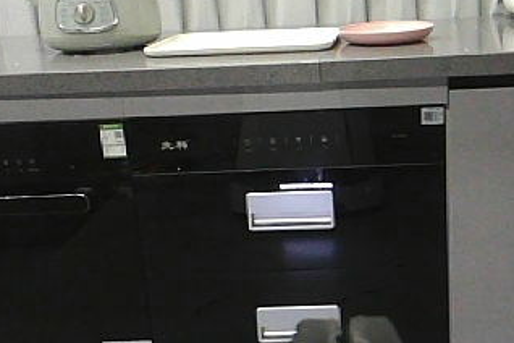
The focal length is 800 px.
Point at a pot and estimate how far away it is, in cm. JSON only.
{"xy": [81, 15], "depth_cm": 159.5}
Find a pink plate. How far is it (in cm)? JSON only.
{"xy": [366, 33], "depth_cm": 160.3}
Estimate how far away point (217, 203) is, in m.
1.480
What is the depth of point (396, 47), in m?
1.522
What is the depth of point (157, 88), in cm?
141.6
